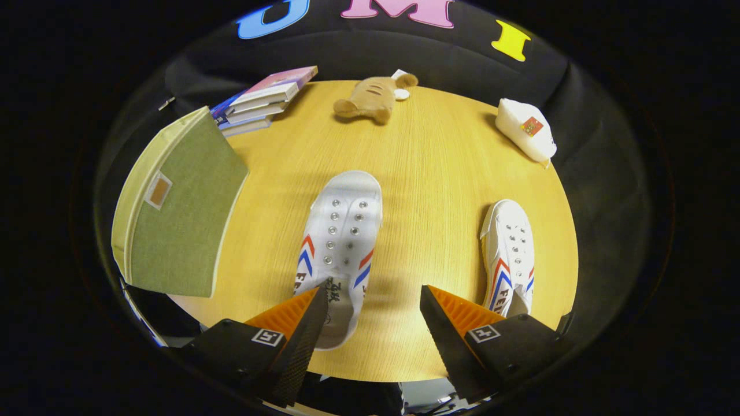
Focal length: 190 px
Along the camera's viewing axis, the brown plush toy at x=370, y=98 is 30.8 cm out.
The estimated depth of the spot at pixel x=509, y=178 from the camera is 29.9 cm.
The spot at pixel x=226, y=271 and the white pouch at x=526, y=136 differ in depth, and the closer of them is the spot at pixel x=226, y=271.
